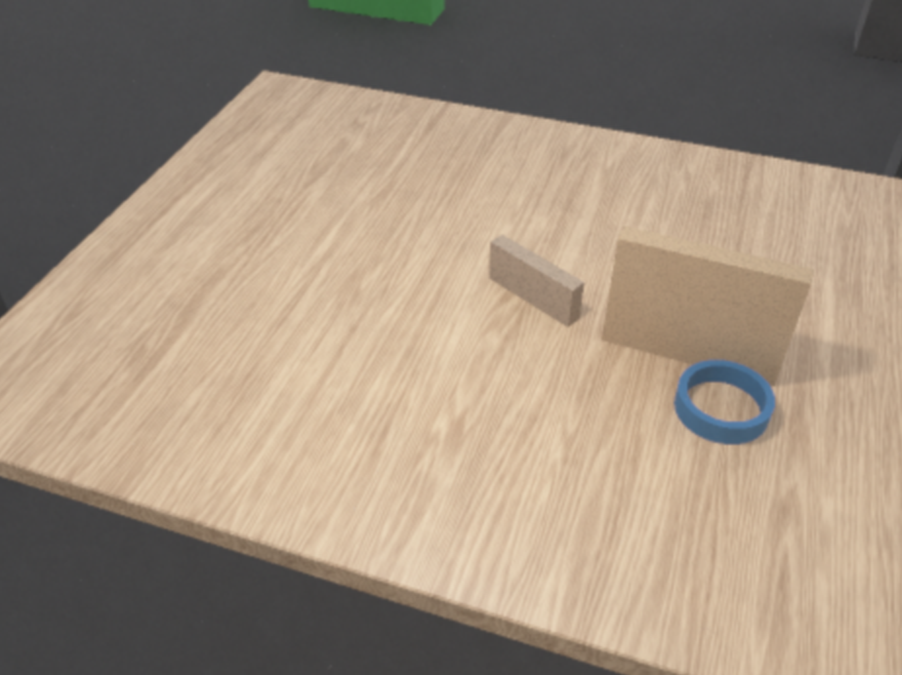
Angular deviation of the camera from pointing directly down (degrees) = 47
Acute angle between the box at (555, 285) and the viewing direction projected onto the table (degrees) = 45
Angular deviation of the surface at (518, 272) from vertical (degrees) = 1
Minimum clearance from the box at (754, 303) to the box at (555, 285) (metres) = 0.031
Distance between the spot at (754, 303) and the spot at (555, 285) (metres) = 0.207
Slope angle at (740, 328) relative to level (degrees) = 90
